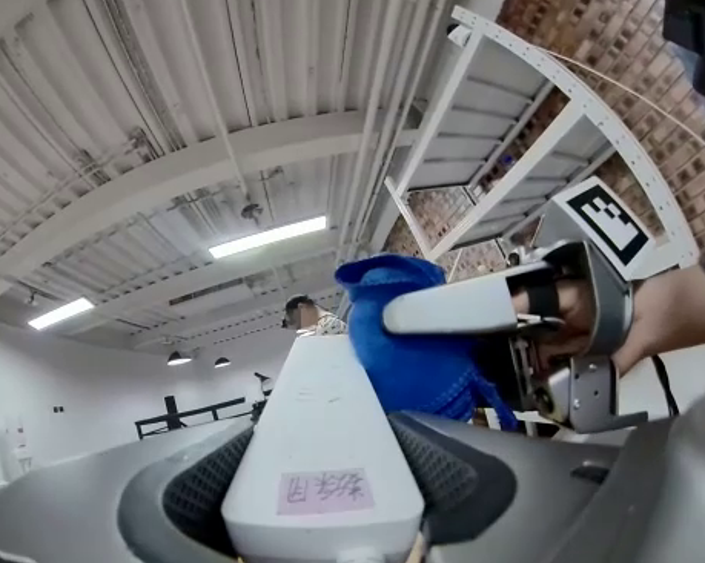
how far away is the strip near (321, 439) from the camera in this shot
Use m. Use a full sentence.
Answer: Relative to the camera, the strip near (321, 439) sits at a depth of 0.08 metres.
I'm trying to tell which is farther from the camera, the cloth near (421, 352) or the surface at (506, 309). Use a full sentence.
Answer: Of the pair the cloth near (421, 352) and the surface at (506, 309), the one farther out is the cloth near (421, 352).
Using depth, how far is the cloth near (421, 352) from the surface at (160, 174) in m? Use a full sentence.
Answer: Between the cloth near (421, 352) and the surface at (160, 174), the distance is 2.07 metres.
Estimate the camera's range to the surface at (155, 276). Use m. Use a full sentence.
Answer: The camera's distance to the surface at (155, 276) comes out to 2.53 metres.
what depth is the surface at (157, 399) at
Use m. Use a full sentence.
Answer: The surface at (157, 399) is at a depth of 3.29 metres.
What's the difference between how far the surface at (180, 373) is and how far the surface at (160, 174) is from the camera in m? Use a full sentence.
Answer: Compared with the surface at (160, 174), the surface at (180, 373) is farther from the lens by 2.48 metres.
Q: distance between the strip near (321, 439) and the surface at (180, 373) in m? Use a full sentence.
Answer: The actual distance between the strip near (321, 439) and the surface at (180, 373) is close to 5.47 metres.
